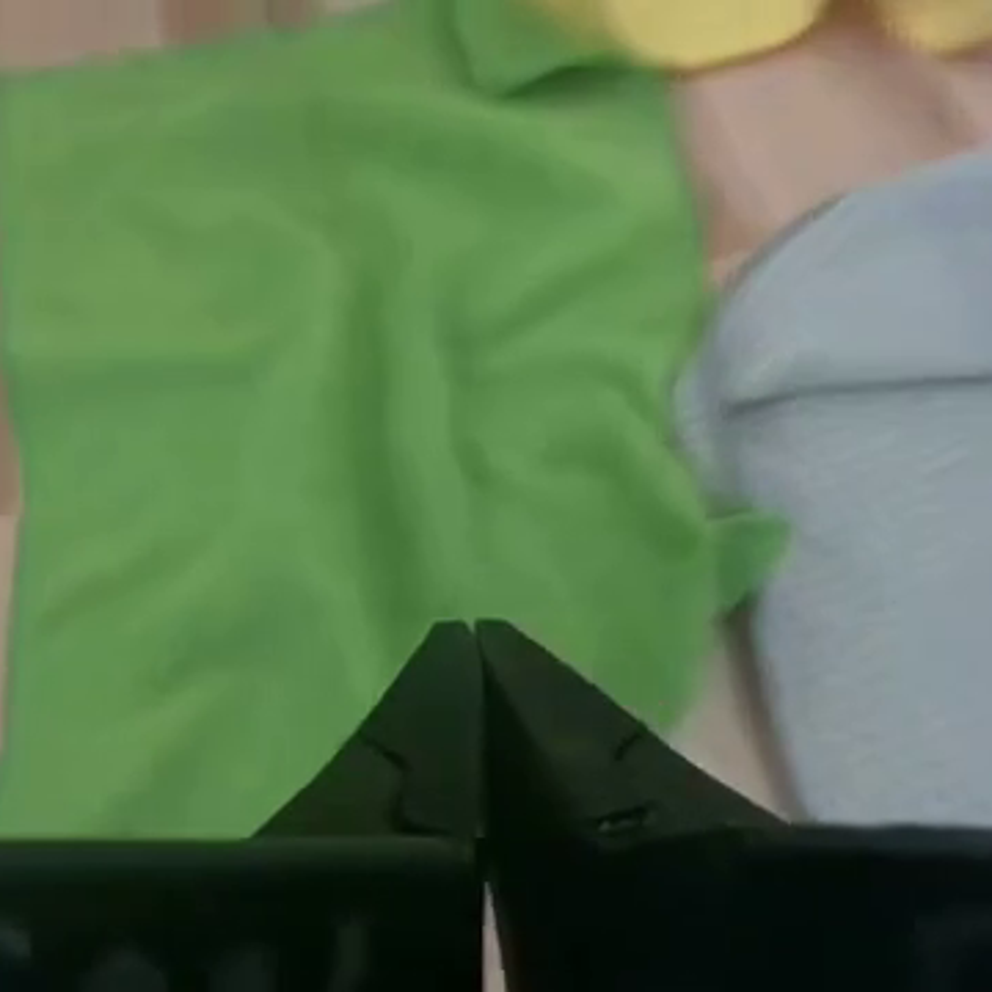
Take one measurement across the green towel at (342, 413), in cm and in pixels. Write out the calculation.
Real span ≈ 24.7 cm
Edge pixels: (26, 473), (692, 347)
Span in pixels = sqrt((692 - 26)^2 + (473 - 347)^2) = 678 px
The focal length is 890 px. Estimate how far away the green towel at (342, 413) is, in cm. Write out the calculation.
Depth = focal length * real span / span in pixels = 890 * 24.7 / 678 = 32.4 cm
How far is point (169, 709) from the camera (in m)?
0.286
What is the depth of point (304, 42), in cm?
40.4
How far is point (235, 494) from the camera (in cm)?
31.6
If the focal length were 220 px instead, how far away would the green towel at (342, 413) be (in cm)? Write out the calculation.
Depth = focal length * real span / span in pixels = 220 * 24.7 / 678 = 8.0 cm
